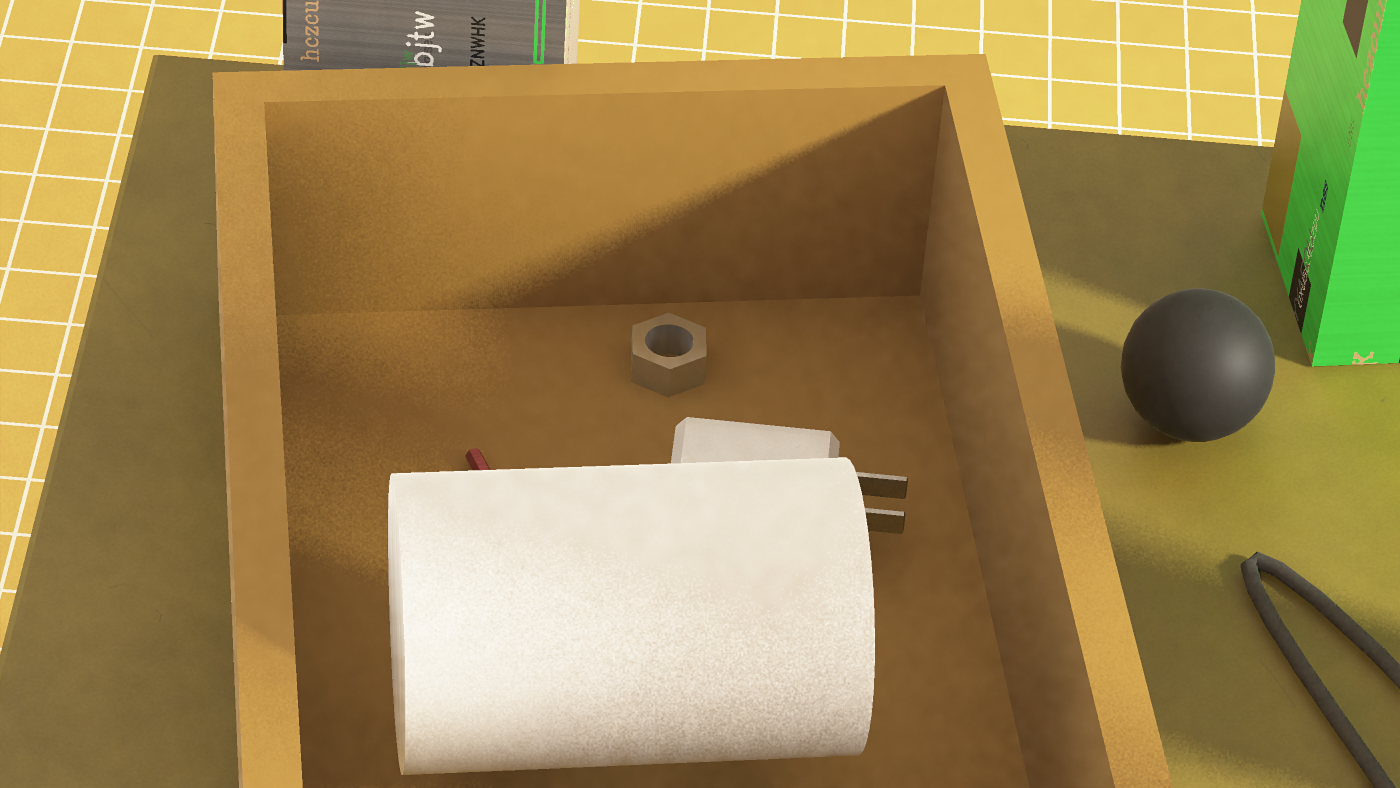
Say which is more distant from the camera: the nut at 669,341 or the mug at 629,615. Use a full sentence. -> Of the nut at 669,341 and the mug at 629,615, the more remote from the camera is the nut.
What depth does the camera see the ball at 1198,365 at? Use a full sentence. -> Seen from the camera, the ball at 1198,365 lies at a depth of 43.2 inches.
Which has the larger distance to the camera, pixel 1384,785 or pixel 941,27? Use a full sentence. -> Of pixel 1384,785 and pixel 941,27, the one with the larger depth is pixel 941,27.
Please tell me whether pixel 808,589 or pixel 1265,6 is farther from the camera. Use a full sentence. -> Looking at pixel 808,589 and pixel 1265,6, the one further back is pixel 1265,6.
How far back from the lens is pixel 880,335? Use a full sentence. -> The depth of pixel 880,335 is 45.0 inches.
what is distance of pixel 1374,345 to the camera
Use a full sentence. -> From the viewpoint of this photo, pixel 1374,345 is 45.1 inches away.
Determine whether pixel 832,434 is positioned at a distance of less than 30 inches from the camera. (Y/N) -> N
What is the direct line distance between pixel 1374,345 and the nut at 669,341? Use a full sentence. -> The direct distance between pixel 1374,345 and the nut at 669,341 works out to 7.4 inches.
